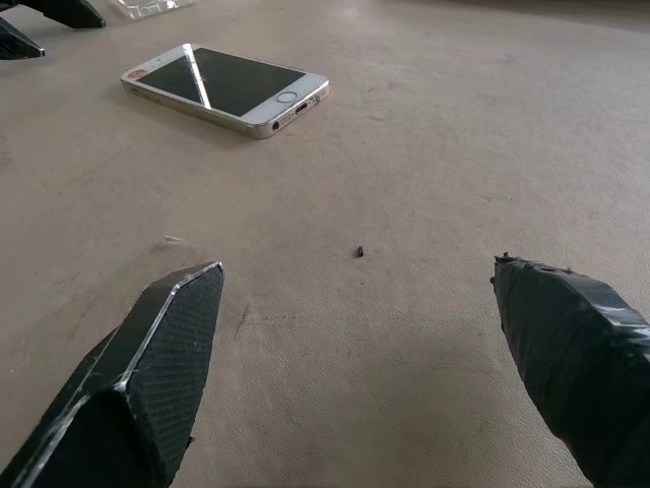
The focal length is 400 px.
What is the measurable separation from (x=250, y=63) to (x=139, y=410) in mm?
222

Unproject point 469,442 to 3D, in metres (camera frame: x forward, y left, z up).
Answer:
(0.089, -0.034, -0.045)

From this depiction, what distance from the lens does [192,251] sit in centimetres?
14.5

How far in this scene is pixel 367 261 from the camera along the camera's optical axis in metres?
0.13

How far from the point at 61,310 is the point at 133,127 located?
0.12 metres

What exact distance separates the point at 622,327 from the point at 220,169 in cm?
15.9

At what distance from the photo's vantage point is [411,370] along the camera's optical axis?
105 millimetres

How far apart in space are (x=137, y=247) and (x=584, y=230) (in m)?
0.16

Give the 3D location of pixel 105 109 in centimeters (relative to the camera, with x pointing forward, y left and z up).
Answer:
(23.5, 12.7, 7.9)

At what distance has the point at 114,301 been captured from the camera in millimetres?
133

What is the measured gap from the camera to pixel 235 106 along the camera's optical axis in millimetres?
205

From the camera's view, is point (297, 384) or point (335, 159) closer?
point (297, 384)

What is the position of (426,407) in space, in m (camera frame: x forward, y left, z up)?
(0.097, -0.026, -0.040)

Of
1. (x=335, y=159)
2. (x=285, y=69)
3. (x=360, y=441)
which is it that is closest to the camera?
(x=360, y=441)

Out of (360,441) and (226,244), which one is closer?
(360,441)

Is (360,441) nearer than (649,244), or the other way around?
(360,441)

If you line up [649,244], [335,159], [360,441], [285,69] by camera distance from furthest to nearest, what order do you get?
[285,69] → [335,159] → [649,244] → [360,441]

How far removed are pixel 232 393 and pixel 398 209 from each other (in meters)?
0.09

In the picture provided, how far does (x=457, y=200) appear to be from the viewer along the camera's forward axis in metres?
0.15

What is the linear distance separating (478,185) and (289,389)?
0.346 feet

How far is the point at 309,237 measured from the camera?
14.4 centimetres

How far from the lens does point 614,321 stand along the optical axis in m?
0.06

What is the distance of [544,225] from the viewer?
138mm
